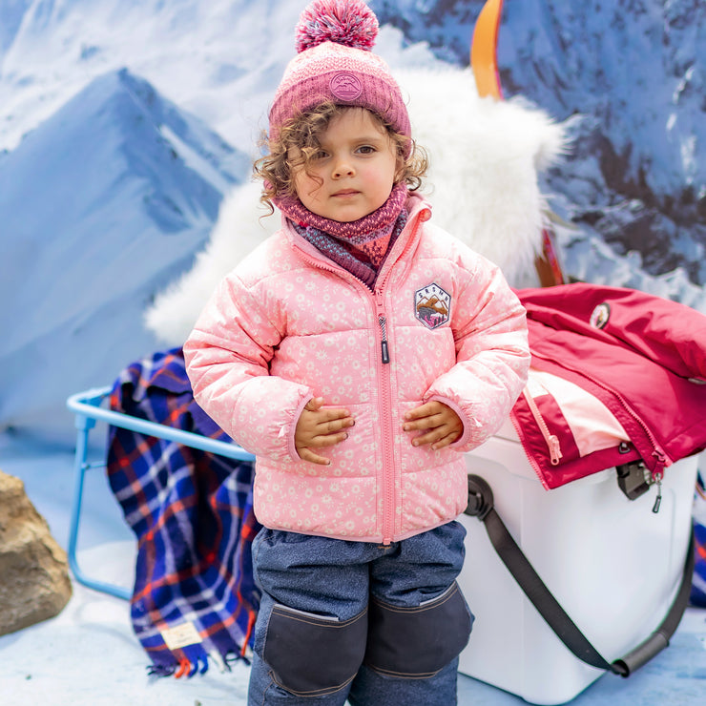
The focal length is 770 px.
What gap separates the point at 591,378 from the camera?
107cm

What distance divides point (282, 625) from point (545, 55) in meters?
1.32

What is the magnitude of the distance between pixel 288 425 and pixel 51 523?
3.84 feet

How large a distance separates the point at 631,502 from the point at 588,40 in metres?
1.01

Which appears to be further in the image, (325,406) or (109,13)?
(109,13)

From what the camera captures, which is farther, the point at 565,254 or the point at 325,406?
the point at 565,254

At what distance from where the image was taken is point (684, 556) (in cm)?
131

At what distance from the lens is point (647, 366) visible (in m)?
1.10

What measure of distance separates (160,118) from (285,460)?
4.70 feet

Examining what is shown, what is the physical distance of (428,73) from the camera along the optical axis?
1.50m

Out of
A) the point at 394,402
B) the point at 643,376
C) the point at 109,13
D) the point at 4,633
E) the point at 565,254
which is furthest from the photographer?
the point at 109,13

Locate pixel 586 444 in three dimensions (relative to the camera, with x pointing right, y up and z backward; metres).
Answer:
(0.31, -0.12, -1.01)

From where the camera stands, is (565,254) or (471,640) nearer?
(471,640)

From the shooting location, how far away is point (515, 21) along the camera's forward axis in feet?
5.47

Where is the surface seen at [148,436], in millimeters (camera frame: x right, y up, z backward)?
(-408, -166, -1538)

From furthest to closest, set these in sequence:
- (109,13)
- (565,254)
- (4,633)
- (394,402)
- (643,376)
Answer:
1. (109,13)
2. (565,254)
3. (4,633)
4. (643,376)
5. (394,402)

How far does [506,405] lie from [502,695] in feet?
1.87

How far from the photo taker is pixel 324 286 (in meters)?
0.88

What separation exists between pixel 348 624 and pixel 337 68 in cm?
63

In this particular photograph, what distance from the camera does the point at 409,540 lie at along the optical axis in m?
0.91

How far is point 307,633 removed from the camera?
0.88 m

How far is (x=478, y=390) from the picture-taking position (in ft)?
2.79

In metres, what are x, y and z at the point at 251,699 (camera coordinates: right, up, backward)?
(-0.13, -0.43, -0.96)
